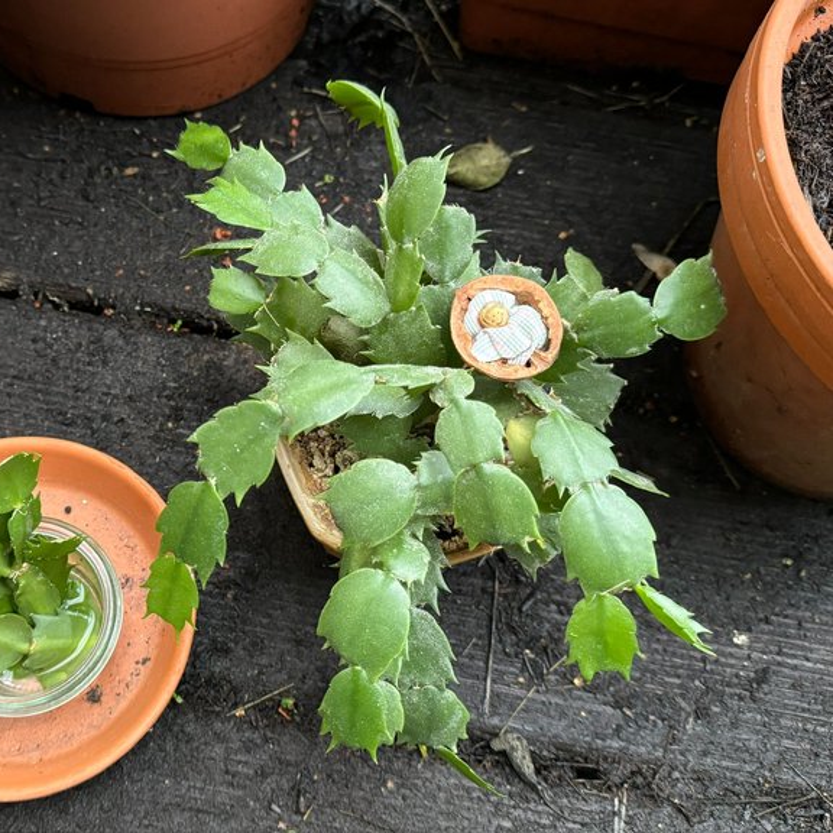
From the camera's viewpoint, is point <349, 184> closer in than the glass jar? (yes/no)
No

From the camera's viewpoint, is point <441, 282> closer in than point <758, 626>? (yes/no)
Yes

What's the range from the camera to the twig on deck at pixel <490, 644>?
Approximately 586 mm

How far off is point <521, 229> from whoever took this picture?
Approximately 649 mm

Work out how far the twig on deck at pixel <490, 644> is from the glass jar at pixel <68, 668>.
Approximately 162 mm

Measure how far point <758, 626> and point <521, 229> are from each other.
Approximately 191 mm

